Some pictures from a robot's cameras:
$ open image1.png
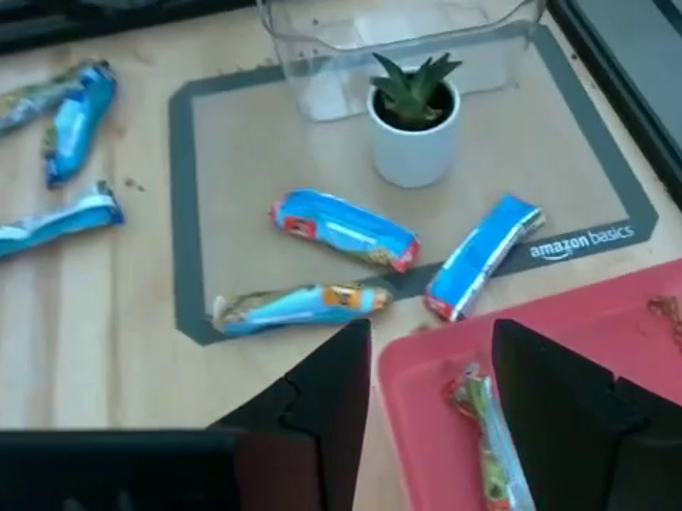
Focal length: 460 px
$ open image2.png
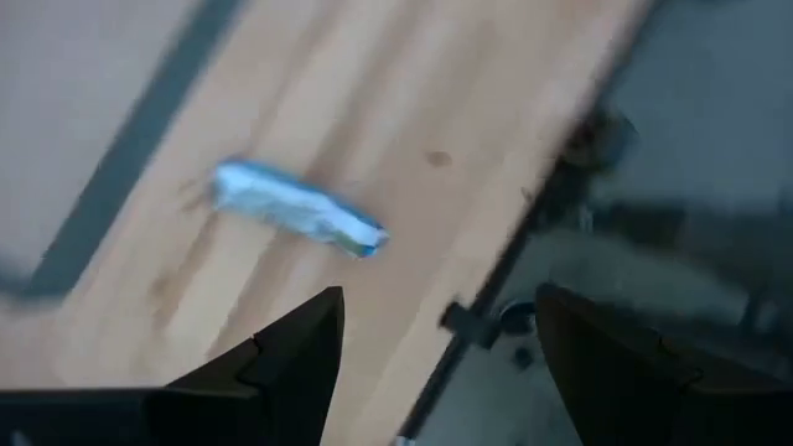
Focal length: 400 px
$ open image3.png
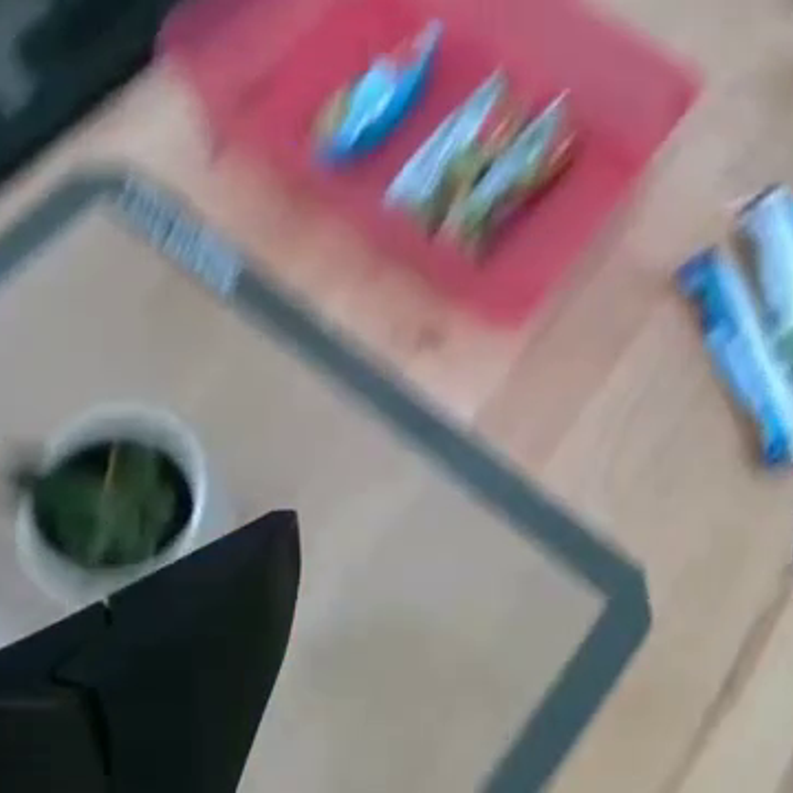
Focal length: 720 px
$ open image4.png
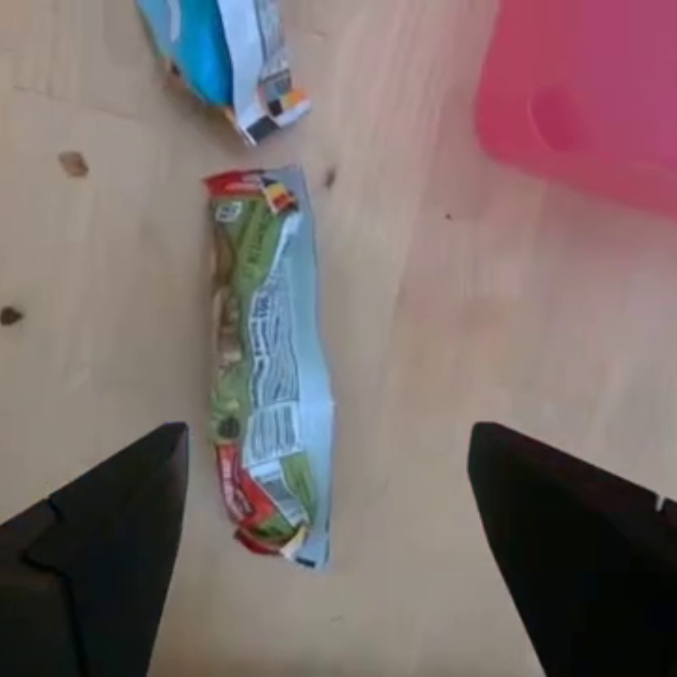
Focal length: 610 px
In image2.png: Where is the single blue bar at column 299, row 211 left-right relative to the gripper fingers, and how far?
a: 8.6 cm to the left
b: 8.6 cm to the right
a
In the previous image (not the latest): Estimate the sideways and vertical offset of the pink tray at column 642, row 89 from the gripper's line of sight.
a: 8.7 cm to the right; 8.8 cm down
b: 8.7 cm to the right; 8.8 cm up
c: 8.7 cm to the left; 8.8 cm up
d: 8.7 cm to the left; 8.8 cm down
b
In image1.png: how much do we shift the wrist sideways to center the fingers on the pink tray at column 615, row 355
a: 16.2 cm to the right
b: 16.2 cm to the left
a
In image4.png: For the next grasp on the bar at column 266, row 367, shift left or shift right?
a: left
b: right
a
